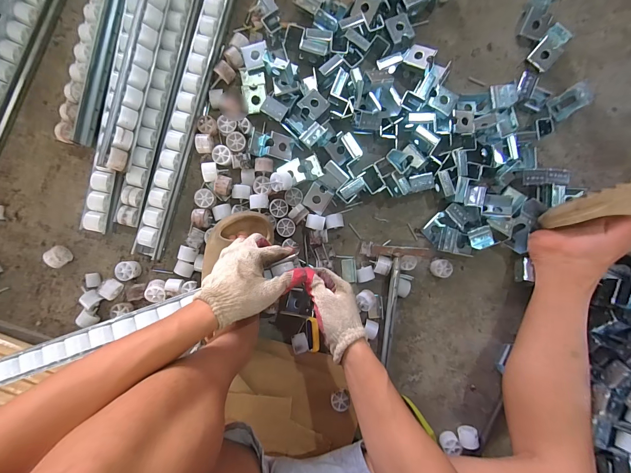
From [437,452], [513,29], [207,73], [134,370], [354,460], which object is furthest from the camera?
[513,29]

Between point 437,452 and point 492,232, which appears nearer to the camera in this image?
point 437,452

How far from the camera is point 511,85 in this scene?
1.876 feet

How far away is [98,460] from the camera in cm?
19.9

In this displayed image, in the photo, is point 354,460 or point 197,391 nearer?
point 197,391

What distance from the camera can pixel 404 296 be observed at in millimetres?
584

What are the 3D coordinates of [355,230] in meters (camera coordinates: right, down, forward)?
(0.079, -0.013, 0.593)

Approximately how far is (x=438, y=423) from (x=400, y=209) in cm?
42.7

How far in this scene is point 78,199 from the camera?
0.568 m

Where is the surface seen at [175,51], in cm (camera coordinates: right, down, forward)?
(-25.2, -33.3, 54.7)

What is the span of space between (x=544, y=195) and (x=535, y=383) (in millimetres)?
350

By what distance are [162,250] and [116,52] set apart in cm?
36.3

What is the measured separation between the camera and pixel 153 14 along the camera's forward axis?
0.516 metres

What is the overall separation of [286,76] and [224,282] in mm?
384

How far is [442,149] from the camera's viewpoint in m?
0.573

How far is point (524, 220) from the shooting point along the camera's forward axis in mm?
582

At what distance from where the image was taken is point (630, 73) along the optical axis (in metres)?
0.641

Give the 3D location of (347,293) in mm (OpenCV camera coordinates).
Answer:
(47, 83, 445)

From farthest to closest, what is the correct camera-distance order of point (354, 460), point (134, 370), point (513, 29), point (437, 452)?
1. point (513, 29)
2. point (354, 460)
3. point (437, 452)
4. point (134, 370)

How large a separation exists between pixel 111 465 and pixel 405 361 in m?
0.510

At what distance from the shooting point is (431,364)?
0.596m

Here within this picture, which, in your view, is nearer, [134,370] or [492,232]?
[134,370]
